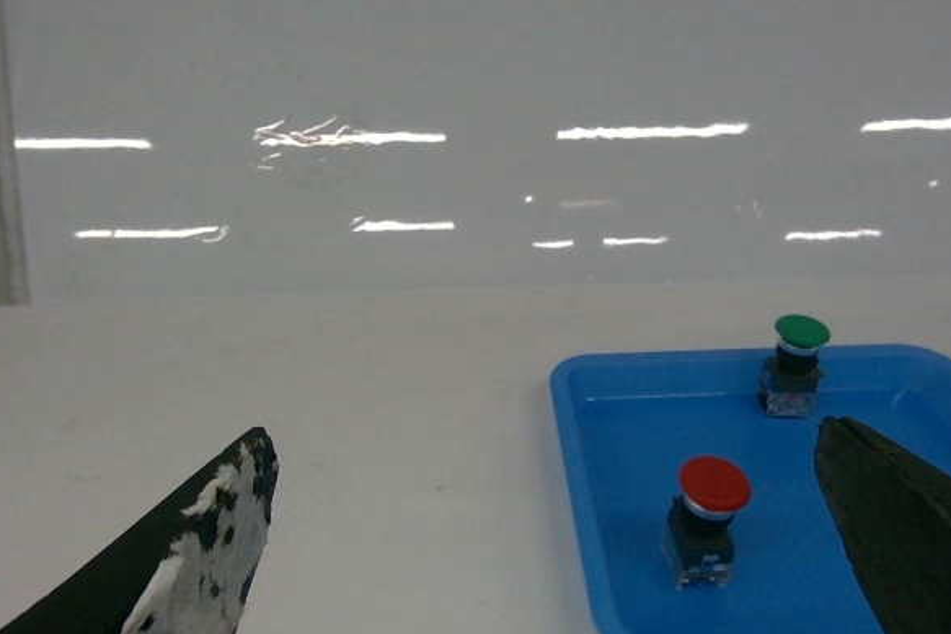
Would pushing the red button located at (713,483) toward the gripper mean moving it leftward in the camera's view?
Yes
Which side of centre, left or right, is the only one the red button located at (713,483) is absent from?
Left
